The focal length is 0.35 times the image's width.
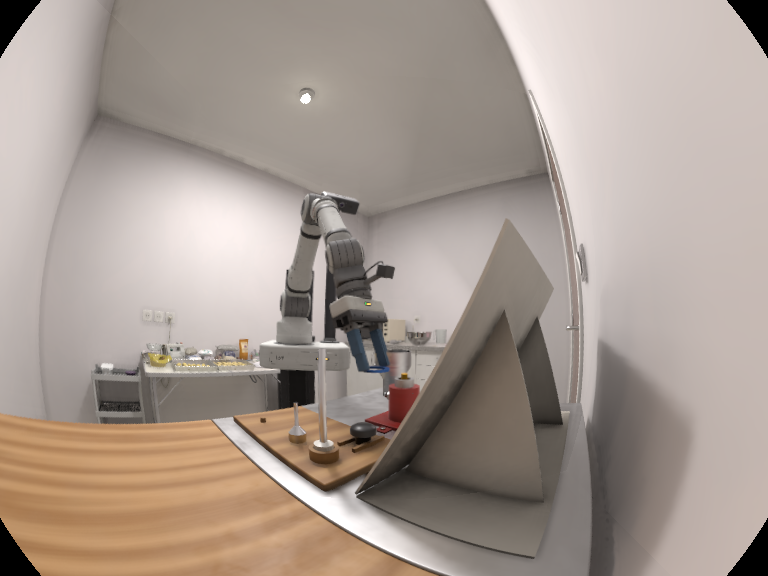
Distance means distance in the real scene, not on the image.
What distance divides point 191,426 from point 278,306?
2322 mm

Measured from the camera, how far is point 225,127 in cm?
170.3

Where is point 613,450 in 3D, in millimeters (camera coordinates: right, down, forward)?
(260, 184, 186)

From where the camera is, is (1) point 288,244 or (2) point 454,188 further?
(2) point 454,188

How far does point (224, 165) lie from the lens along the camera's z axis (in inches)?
82.44

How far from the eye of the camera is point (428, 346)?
232.9 centimetres

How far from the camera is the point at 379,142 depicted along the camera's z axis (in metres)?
2.12

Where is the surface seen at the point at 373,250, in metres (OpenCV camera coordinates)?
(-0.143, -0.510, 3.646)

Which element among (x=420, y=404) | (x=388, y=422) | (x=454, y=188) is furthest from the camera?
(x=454, y=188)

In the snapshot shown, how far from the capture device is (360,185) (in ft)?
9.47

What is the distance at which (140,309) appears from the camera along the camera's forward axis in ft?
4.83

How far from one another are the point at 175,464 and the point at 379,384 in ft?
8.36

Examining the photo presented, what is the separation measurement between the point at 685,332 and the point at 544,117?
1.04 metres

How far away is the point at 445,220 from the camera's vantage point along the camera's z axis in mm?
3021

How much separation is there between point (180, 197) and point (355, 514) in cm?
252.8

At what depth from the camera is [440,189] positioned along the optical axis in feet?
9.63

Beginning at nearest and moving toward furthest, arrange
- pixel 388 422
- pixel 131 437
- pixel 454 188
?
pixel 131 437, pixel 388 422, pixel 454 188

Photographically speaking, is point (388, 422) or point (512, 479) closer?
point (512, 479)

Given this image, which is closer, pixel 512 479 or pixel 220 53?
pixel 512 479

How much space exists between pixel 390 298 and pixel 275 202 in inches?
70.14

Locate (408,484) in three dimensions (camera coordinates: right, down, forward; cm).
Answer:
(2.8, 22.7, 25.4)

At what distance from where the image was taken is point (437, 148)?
217.1 centimetres

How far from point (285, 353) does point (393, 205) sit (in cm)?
286.7
